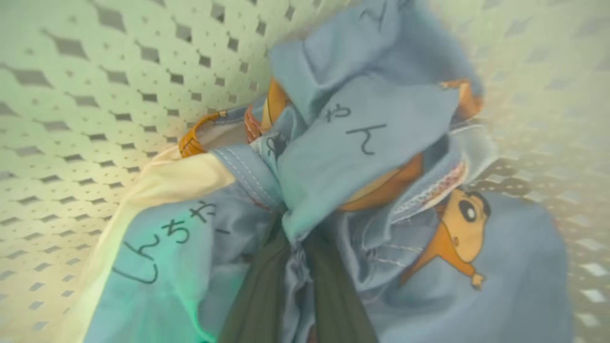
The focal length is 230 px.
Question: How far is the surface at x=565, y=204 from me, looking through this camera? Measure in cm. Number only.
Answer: 15.7

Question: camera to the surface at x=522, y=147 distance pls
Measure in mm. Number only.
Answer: 157

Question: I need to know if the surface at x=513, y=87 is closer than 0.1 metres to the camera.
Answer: No

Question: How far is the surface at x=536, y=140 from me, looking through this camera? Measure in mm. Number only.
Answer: 158

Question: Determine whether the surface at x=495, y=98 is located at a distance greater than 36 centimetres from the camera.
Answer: No

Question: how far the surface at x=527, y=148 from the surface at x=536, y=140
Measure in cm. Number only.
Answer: 1.0

